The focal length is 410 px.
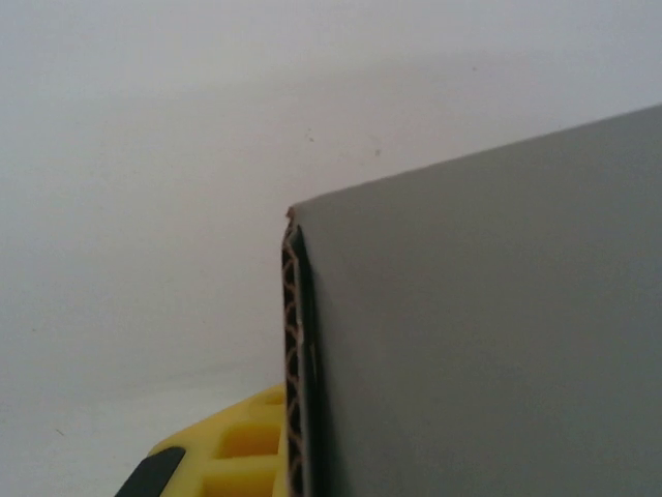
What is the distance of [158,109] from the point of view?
0.214 meters

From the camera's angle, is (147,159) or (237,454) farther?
(147,159)

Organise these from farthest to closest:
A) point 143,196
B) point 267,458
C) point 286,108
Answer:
point 286,108 > point 143,196 > point 267,458

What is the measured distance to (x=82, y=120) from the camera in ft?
0.677

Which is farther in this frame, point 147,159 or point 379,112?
point 379,112

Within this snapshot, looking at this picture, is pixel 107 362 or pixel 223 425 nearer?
pixel 223 425

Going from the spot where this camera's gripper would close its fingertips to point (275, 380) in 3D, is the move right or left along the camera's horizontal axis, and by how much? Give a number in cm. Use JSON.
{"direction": "left", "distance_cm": 2.5}

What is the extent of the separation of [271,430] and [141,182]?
0.545 ft

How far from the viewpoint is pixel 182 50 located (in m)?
0.228

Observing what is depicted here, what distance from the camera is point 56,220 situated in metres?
0.189

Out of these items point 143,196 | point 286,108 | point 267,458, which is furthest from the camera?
point 286,108

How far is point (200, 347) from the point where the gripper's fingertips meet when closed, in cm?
10.4

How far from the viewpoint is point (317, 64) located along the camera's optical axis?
0.777 feet

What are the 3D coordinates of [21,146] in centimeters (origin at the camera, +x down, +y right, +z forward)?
(-5.0, -15.1, 19.8)

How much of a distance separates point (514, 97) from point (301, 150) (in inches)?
5.47

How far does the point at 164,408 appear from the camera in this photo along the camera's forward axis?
0.557 ft

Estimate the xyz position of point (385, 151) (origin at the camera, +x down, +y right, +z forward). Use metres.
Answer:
(-0.053, 0.032, 0.224)

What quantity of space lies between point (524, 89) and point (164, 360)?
256 mm

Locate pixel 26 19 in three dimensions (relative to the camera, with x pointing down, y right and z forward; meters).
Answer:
(-0.126, -0.166, 0.222)

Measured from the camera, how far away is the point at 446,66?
0.249 m

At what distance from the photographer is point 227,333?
183 mm

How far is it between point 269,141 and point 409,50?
110mm

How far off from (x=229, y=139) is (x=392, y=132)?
0.090 metres

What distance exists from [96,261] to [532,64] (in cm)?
27.8

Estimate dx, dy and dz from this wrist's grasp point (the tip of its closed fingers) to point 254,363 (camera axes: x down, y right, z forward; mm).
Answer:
(17, -34, 87)

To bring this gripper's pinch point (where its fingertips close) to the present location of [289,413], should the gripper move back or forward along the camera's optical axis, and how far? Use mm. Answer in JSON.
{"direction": "back", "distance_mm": 20}

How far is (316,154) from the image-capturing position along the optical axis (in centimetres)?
21.7
